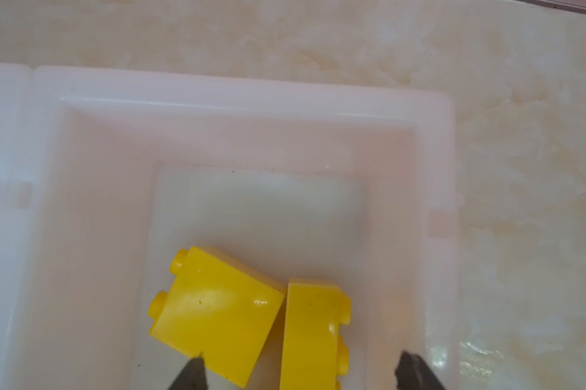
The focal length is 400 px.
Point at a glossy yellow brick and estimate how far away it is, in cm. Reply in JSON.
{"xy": [216, 312], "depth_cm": 14.0}
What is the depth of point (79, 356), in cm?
12.5
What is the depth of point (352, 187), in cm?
18.4
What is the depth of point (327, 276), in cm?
17.6
